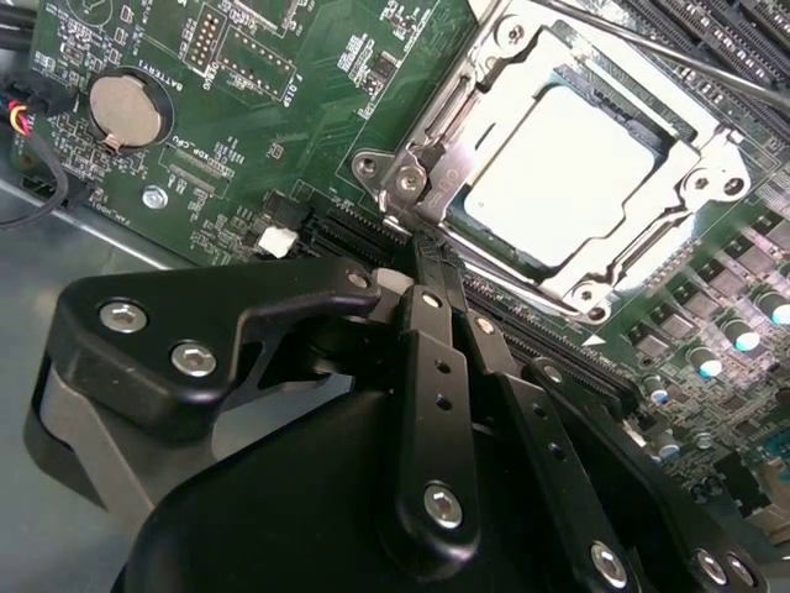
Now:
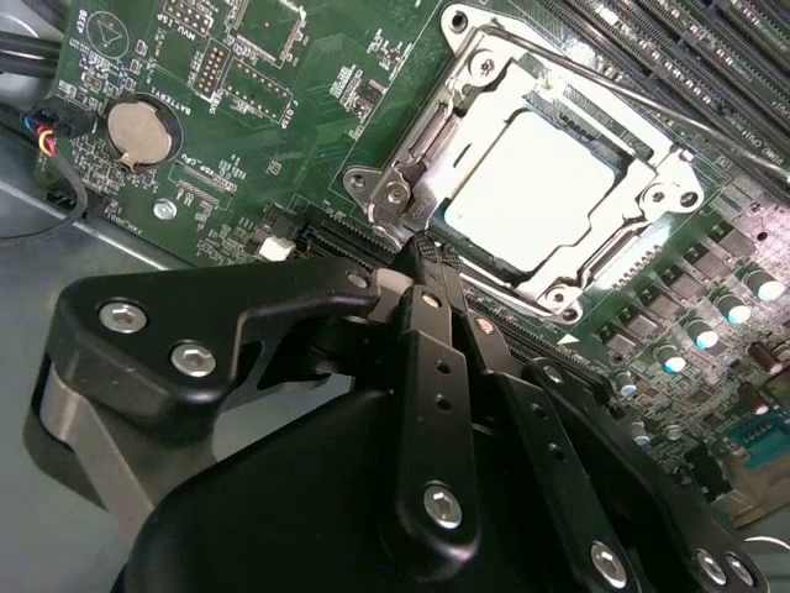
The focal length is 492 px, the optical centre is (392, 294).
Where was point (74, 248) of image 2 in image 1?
[54, 240]
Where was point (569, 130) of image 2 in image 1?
[604, 108]
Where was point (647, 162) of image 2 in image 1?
[690, 144]
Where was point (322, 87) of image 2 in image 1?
[330, 59]
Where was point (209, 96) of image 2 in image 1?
[203, 70]
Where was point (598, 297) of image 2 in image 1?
[628, 294]
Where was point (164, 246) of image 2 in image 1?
[155, 238]
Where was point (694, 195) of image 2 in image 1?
[739, 182]
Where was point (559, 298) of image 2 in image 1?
[587, 296]
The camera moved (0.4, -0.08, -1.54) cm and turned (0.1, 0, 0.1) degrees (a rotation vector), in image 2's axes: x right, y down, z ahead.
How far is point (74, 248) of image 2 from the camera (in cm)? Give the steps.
In image 1: (54, 240)
Lens distortion: small
With the camera's turn undone = (54, 240) rotated by (-0.1, 0, -0.1) degrees = (54, 241)
Disparity in x = 54 - 74 = -20 px
Pixels from centre = 54 - 392 = -338 px
Depth = (focal length · move right - pixels from centre · move ahead) / disparity = (492 · 0.4 - (-338) · (-1.54)) / (-20) = (196.8 - 520.52) / (-20) = -323.72 / (-20) = 16.2 cm
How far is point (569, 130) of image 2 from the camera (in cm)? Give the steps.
In image 1: (604, 108)
Lens distortion: small
With the camera's turn undone = (604, 108) rotated by (-0.1, 0, -0.1) degrees = (604, 109)
Disparity in x = 604 - 569 = 35 px
Pixels from centre = 604 - 392 = 212 px
Depth = (focal length · move right - pixels from centre · move ahead) / disparity = (492 · 0.4 - 212 · (-1.54)) / 35 = (196.8 - (-326.48)) / 35 = 523.28 / 35 = 15.0 cm
